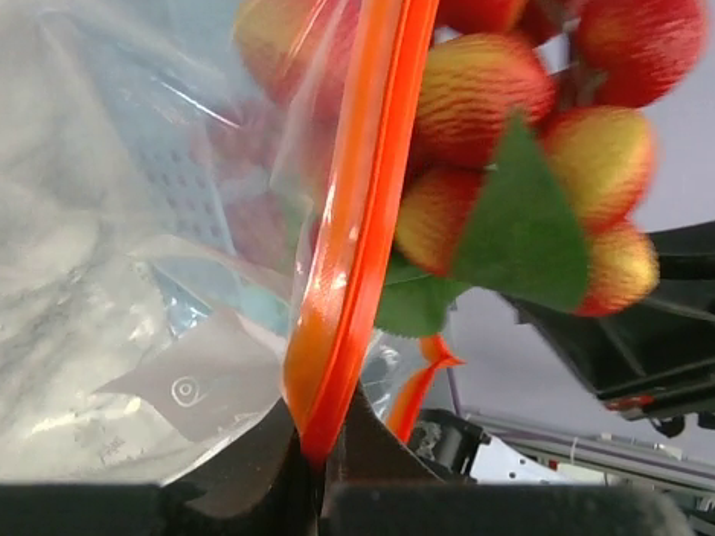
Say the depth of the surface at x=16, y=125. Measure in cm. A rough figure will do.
31
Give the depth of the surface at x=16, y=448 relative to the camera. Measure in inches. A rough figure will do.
13
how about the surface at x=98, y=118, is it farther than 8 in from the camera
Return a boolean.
true
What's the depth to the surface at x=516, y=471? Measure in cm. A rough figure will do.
54
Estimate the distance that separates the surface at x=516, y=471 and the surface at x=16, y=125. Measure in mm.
475
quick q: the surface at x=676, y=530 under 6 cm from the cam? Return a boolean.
true
